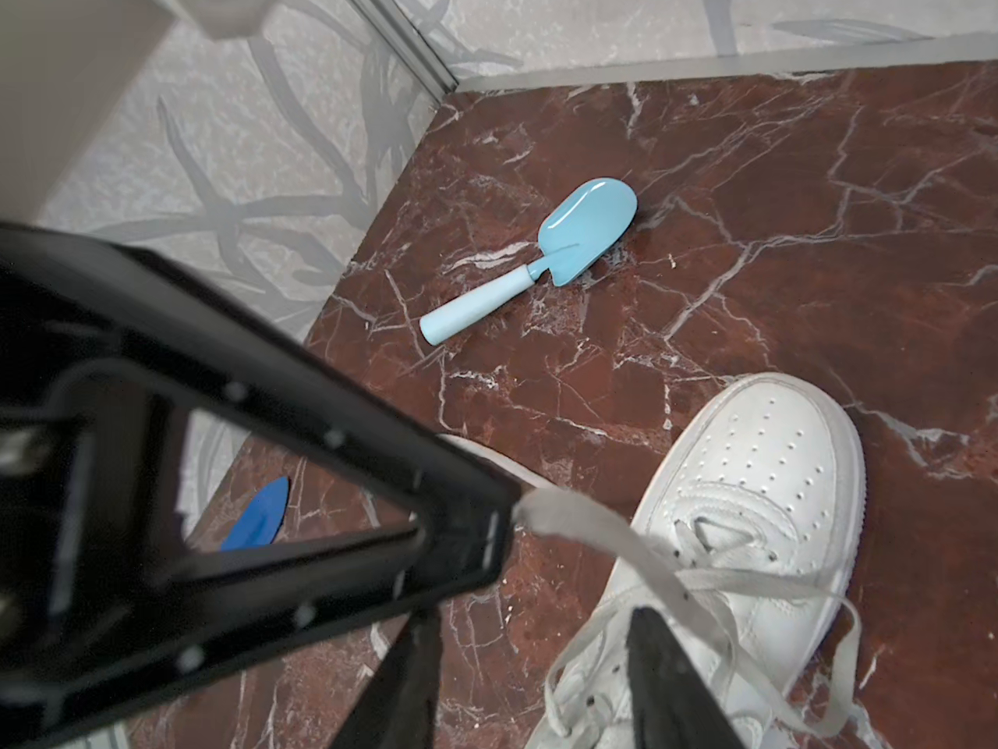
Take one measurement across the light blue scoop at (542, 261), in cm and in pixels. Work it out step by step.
Physical size ≈ 18.3 cm
Endpoints: (452, 336), (630, 188)
Apparent size = √((630 − 452)² + (336 − 188)²) = 231 px
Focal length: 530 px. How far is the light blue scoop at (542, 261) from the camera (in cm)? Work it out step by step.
Depth = focal length × physical size ÷ apparent size = 530 × 18.3 ÷ 231 = 42.0 cm
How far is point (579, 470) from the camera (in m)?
0.347
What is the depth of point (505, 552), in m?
0.090
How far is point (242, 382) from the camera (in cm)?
7.7
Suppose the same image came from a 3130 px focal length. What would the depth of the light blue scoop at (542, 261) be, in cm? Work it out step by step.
Depth = focal length × physical size ÷ apparent size = 3130 × 18.3 ÷ 231 = 248.0 cm
